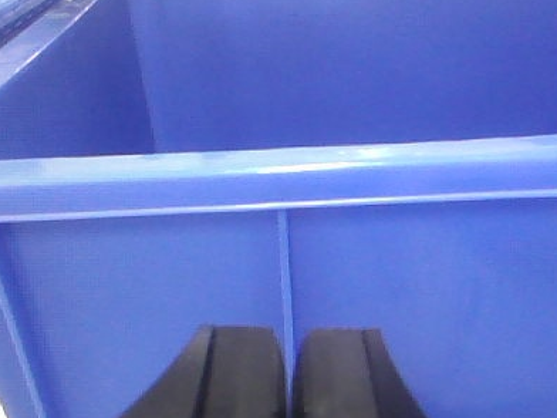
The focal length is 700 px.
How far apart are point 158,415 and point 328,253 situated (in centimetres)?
15.3

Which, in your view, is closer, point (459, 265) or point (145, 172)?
point (145, 172)

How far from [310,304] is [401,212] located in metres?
0.048

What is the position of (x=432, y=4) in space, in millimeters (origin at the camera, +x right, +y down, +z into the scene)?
(112, -149, 515)

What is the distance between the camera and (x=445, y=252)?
23.7 cm

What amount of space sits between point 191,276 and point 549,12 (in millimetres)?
392

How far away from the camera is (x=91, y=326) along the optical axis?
0.833ft

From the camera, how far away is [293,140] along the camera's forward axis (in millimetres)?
571

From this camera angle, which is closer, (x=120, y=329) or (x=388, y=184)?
(x=388, y=184)

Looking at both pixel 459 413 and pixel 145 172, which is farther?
pixel 459 413

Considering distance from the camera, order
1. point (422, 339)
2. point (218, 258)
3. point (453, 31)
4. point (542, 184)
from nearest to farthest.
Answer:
point (542, 184), point (218, 258), point (422, 339), point (453, 31)

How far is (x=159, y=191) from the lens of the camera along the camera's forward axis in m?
0.214

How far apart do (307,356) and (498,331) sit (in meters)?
0.170

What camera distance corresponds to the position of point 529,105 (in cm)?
55.0

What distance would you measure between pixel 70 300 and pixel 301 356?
161 mm

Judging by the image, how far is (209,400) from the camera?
3.85 inches

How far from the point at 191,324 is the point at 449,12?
35.8cm

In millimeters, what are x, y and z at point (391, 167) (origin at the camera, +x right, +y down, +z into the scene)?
(34, -13, 211)

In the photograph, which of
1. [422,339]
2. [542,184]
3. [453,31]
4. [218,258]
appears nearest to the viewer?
[542,184]

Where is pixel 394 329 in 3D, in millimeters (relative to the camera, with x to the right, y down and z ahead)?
(42, 44, 257)

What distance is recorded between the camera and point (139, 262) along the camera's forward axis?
238mm

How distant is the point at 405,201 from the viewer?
0.216m

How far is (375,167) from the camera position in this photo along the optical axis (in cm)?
21.1
